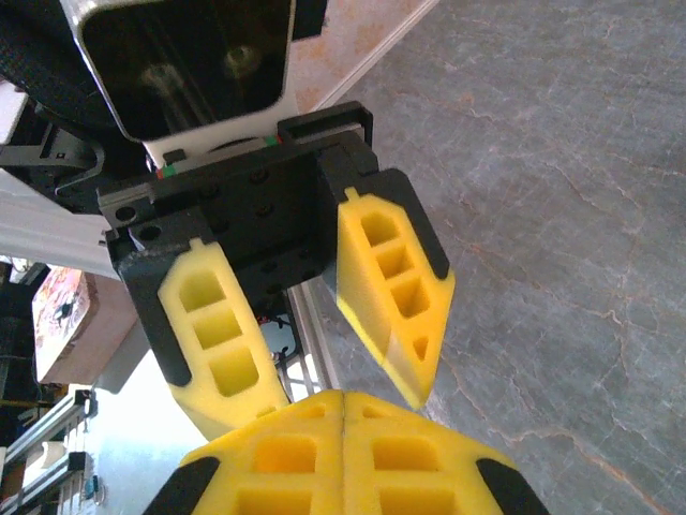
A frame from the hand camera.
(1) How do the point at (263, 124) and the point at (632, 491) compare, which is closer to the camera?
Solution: The point at (263, 124).
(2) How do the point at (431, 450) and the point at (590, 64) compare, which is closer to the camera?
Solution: The point at (431, 450).
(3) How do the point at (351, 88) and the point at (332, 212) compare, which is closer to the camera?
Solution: The point at (332, 212).
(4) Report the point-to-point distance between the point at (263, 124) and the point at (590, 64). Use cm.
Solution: 37.1 centimeters.
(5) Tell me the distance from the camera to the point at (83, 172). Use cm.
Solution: 20.9 centimeters.
